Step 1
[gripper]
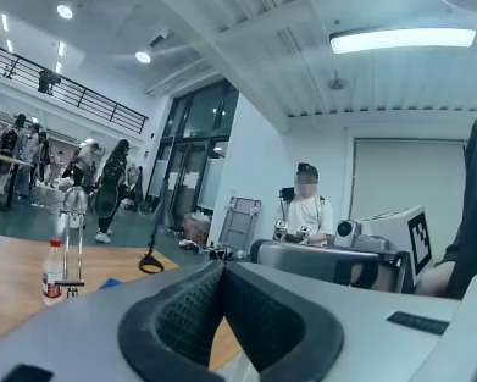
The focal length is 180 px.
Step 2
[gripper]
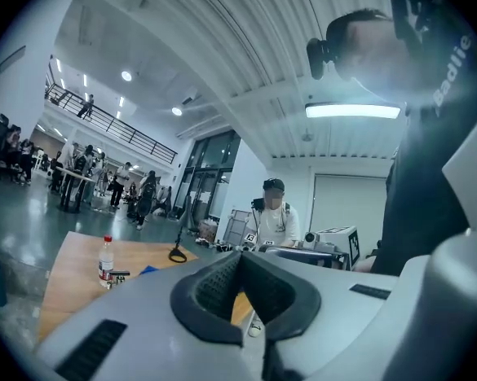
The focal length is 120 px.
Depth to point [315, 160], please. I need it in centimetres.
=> 261 cm
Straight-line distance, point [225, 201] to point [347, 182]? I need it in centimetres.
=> 319 cm
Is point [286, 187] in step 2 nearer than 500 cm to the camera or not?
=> yes
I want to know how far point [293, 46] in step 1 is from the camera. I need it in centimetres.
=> 154 cm
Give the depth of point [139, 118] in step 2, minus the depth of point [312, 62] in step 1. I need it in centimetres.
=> 240 cm
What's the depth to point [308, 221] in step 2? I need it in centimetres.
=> 240 cm
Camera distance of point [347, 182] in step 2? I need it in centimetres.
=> 225 cm
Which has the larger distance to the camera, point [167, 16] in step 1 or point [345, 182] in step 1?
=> point [345, 182] in step 1
